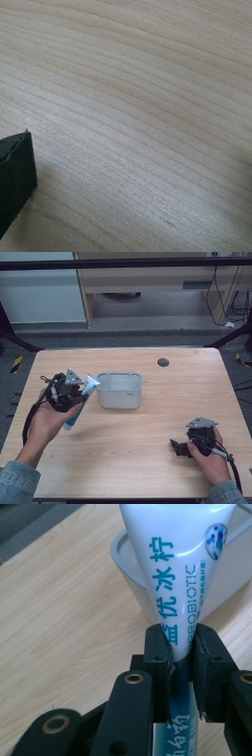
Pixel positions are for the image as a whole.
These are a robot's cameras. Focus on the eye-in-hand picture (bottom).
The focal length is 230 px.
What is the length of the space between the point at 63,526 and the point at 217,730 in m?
0.39

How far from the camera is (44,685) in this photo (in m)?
0.29

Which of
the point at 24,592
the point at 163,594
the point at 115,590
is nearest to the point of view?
the point at 163,594

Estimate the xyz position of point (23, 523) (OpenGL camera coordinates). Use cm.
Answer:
(-63.6, 67.1, -151.9)

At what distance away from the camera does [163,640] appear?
0.09m

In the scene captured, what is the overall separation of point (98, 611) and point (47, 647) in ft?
0.27

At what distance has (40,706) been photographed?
0.28 m

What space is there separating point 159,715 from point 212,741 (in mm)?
171

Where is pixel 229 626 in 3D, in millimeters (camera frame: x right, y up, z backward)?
(120, 4, -252)

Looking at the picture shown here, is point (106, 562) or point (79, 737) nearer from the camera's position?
point (79, 737)

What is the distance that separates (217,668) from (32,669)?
28.0 centimetres

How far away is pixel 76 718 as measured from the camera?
0.199 ft

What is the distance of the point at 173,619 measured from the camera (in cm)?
8.2

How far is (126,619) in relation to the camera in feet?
0.97

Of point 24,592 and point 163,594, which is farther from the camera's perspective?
point 24,592

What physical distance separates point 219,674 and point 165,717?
2.5 cm

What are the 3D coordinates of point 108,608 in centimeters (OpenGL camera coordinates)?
(-2.2, 2.9, -31.2)

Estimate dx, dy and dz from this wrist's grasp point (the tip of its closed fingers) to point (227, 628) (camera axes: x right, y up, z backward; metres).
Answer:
(0.093, 0.009, -0.141)

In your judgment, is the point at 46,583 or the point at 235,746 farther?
the point at 46,583

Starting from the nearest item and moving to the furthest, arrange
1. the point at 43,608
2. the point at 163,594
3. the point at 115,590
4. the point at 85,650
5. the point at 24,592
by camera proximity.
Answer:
the point at 163,594 → the point at 85,650 → the point at 115,590 → the point at 43,608 → the point at 24,592

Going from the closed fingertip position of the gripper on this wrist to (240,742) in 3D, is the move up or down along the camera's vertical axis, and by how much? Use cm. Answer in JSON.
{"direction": "down", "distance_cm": 2.6}

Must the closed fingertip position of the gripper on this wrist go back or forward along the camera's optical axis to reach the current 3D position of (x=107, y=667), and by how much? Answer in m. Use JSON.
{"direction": "forward", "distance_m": 0.167}

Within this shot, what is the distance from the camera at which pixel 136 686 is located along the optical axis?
0.07 metres

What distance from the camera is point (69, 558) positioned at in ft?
1.22

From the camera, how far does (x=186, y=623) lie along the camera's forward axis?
0.269ft

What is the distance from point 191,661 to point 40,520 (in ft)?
5.42

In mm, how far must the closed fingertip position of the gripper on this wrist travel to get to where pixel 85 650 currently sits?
200
